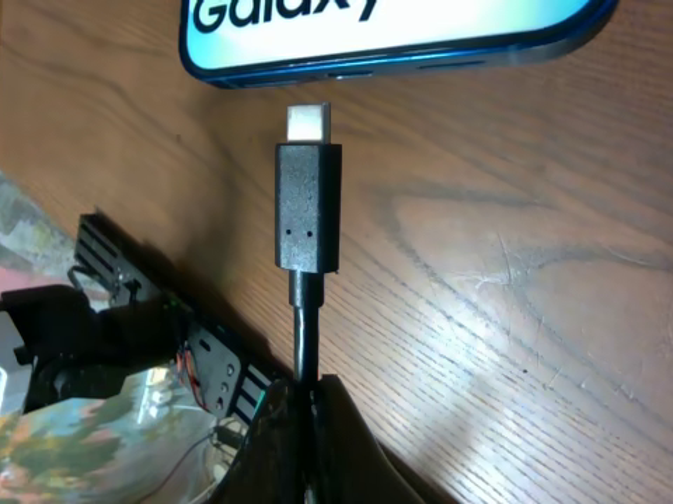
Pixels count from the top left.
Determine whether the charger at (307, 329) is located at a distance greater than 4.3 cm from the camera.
Yes
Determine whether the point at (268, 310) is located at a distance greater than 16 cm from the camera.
Yes
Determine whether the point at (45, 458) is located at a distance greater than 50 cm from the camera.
Yes
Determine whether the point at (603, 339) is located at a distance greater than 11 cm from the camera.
Yes
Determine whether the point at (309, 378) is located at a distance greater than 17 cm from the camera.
No
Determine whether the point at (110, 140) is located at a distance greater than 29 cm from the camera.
Yes
